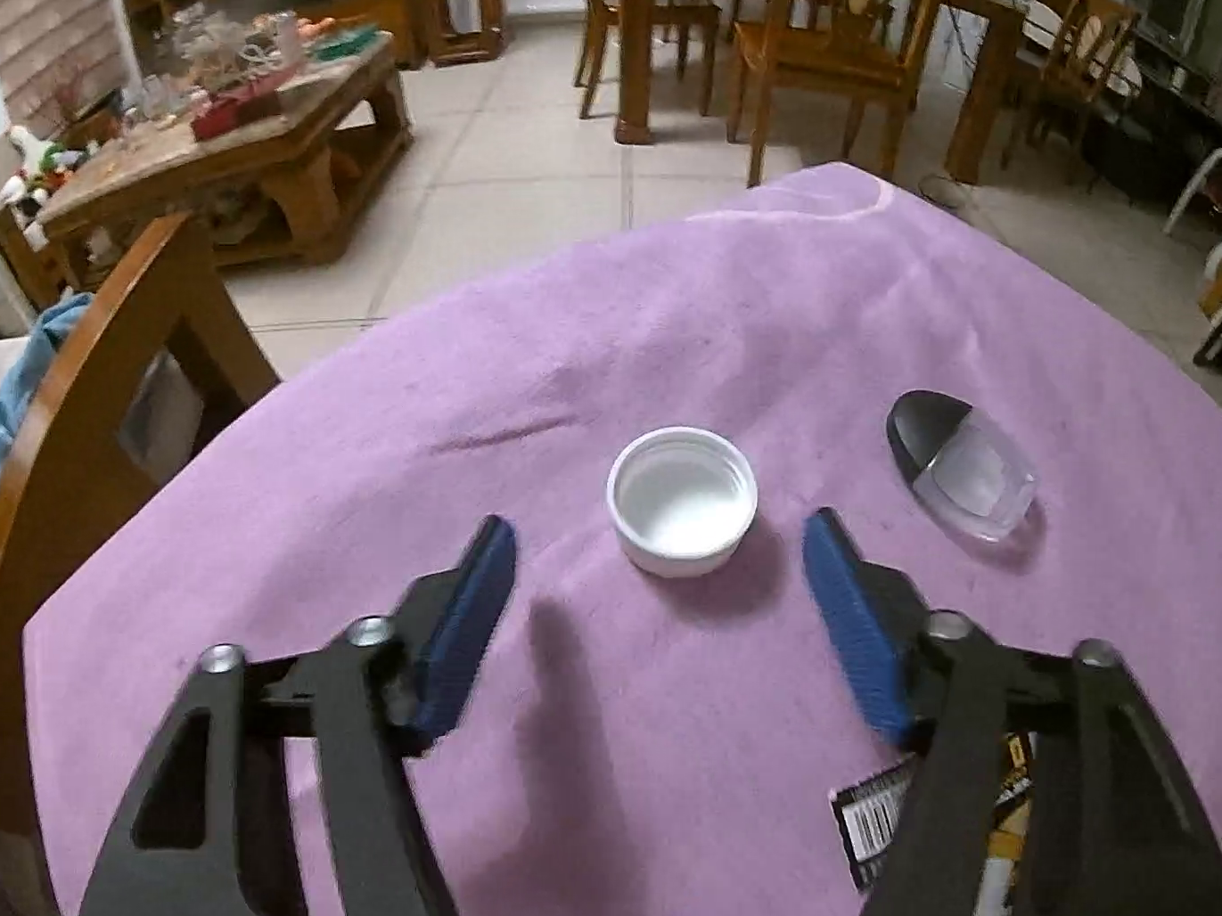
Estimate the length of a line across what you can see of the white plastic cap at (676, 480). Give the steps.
Real size ≈ 3.9 cm
Endpoints: (658, 429), (710, 572)
Apparent size = √((710 - 658)² + (572 - 429)²) = 152 px
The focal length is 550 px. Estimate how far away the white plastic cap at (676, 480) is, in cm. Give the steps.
Distance from the camera = focal length · real size / apparent size = 550 · 3.9 / 152 = 14.1 cm
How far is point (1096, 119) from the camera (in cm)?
187.5
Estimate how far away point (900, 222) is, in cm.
23.9
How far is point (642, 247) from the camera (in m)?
0.207
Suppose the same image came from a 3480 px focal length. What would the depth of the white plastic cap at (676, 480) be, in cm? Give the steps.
Distance from the camera = focal length · real size / apparent size = 3480 · 3.9 / 152 = 89.3 cm
